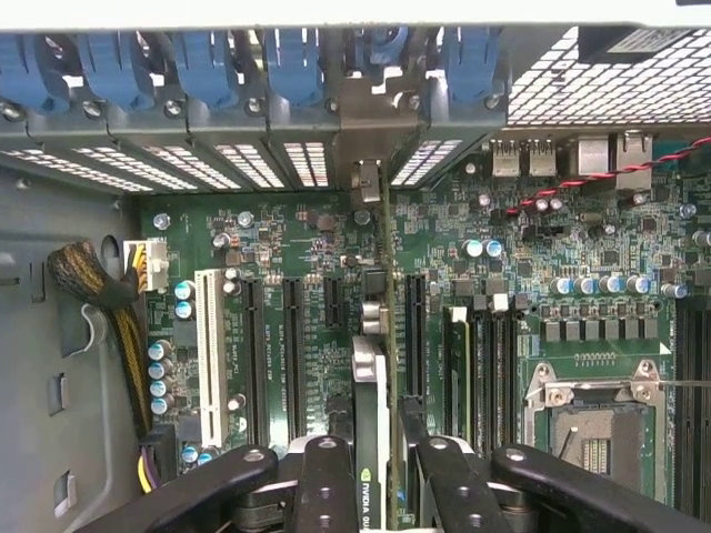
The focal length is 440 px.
What's the depth to the gpu at (371,379)?
Options: 143 mm | 274 mm | 74 mm
Answer: 143 mm
What's the range from the camera to the motherboard at (533,257)?
Options: 225 mm | 110 mm | 320 mm | 158 mm
Answer: 225 mm
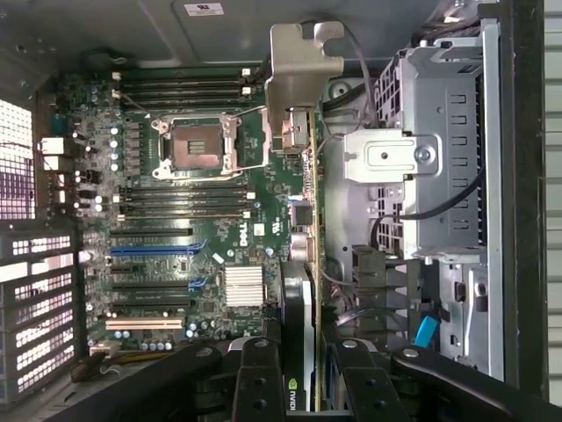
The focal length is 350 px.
What's the depth to the drive cage at (438,149)?
Options: 568 mm | 173 mm | 313 mm
Answer: 313 mm
What's the range from the camera to the spot at pixel (443,203)?
Options: 606 mm | 1283 mm | 135 mm | 286 mm
Answer: 286 mm
